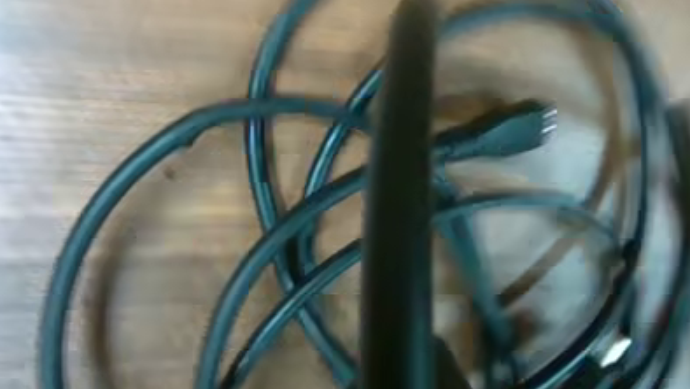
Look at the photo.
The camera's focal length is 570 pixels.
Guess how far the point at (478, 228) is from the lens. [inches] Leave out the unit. 7.1
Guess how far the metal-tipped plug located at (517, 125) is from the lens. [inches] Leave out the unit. 6.6
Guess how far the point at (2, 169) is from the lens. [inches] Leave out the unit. 6.0
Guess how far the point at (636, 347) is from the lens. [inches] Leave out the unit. 7.8
